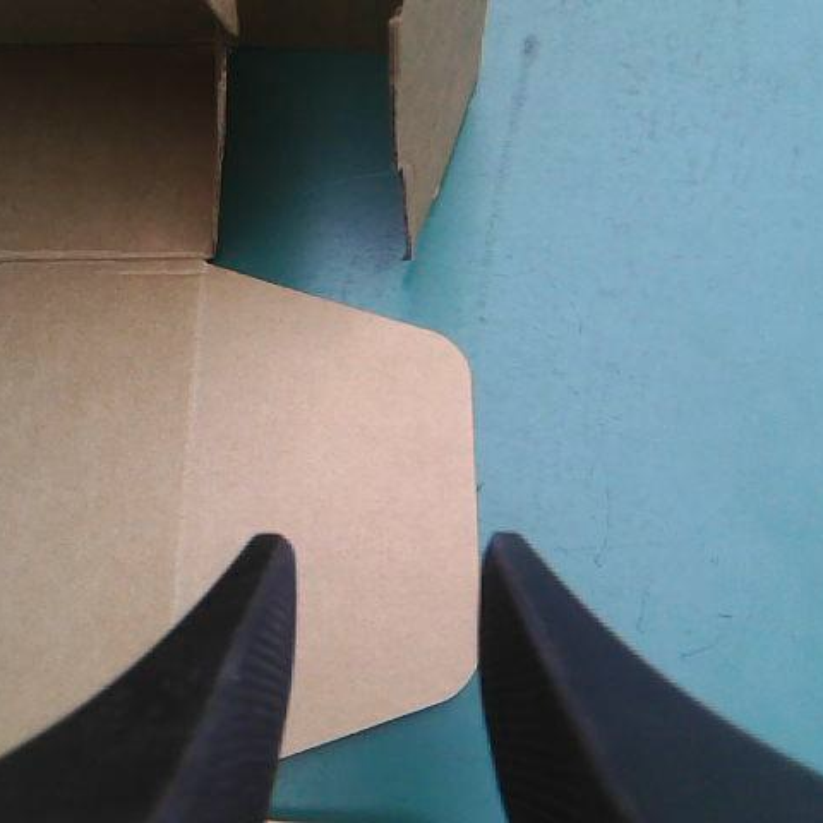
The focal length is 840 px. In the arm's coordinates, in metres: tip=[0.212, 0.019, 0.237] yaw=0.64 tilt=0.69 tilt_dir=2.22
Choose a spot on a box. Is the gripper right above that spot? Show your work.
Box: pixel (72, 407)
Going straight down, the gripper lands at: (375, 632)
Error right in the picture ≈ -0.108 m
Error up in the picture ≈ 0.074 m
Picture right, in the arm's axes = (cos(yaw), sin(yaw)) = (cos(0.64), sin(0.64)) = (0.802, 0.597)
Picture up, in the arm's axes = (-sin(yaw), cos(yaw)) = (-0.597, 0.802)
Move = error right × picture right + error up × picture up = -0.108 × (0.802, 0.597) + 0.074 × (-0.597, 0.802) = (-0.131, -0.005) m
New position = tip + move = (0.212, 0.019) + (-0.131, -0.005) = (0.081, 0.014) m
Length of the move = √((-0.131)² + (-0.005)²) = 0.131 m
Lined up (within 0.02 m)? 0.131 ≥ 0.02, so no
